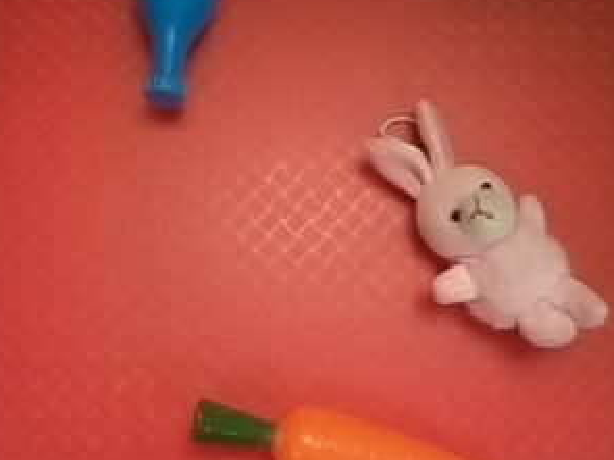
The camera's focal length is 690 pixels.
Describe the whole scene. A red surface with a woven-looking texture fills the view, with a shiny patch of light near the middle. A pale pink plush bunny with a loop by its ears lies on the right. A blue bottle-shaped object is cut off at the top left, and an orange carrot with a green top is partly visible at the bottom.
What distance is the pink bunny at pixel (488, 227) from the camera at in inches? roughly 11.0 inches
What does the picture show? A pale pink plush bunny, an orange carrot with a green top, and part of a blue bottle-shaped object lie on a red textured surface.
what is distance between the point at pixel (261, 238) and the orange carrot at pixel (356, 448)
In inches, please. roughly 3.8 inches
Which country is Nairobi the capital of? Kenya
